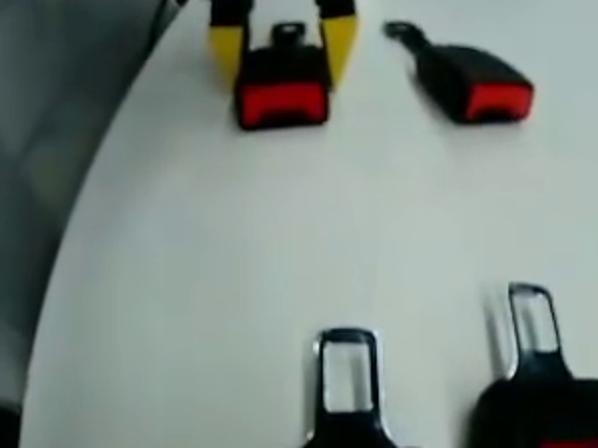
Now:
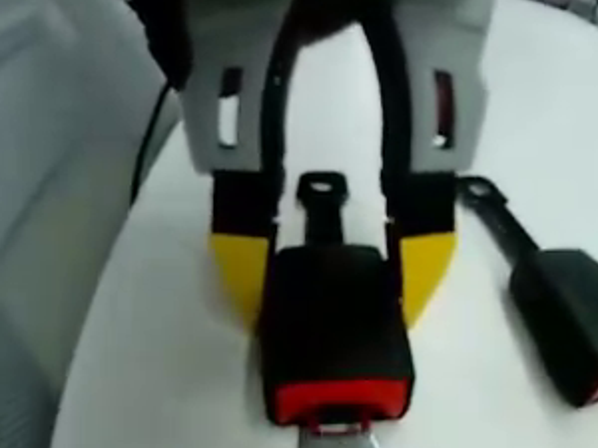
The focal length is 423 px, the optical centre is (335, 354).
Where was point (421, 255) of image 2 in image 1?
[337, 29]
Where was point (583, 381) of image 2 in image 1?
[458, 99]
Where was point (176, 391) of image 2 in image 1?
[180, 128]
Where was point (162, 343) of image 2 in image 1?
[172, 110]
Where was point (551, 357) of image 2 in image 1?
[440, 97]
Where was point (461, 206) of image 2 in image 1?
[388, 38]
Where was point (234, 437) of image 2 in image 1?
[217, 140]
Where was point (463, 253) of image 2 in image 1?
[384, 59]
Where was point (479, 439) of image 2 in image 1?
[384, 134]
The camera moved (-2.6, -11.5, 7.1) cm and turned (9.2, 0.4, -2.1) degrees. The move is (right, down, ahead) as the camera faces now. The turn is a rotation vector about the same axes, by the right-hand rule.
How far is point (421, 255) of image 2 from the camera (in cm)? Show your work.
In image 1: (337, 29)
Lens distortion: too large to triangulate
Depth ≈ 14.3 cm
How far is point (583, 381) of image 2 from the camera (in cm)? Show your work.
In image 1: (458, 99)
Lens distortion: too large to triangulate
Depth ≈ 14.4 cm
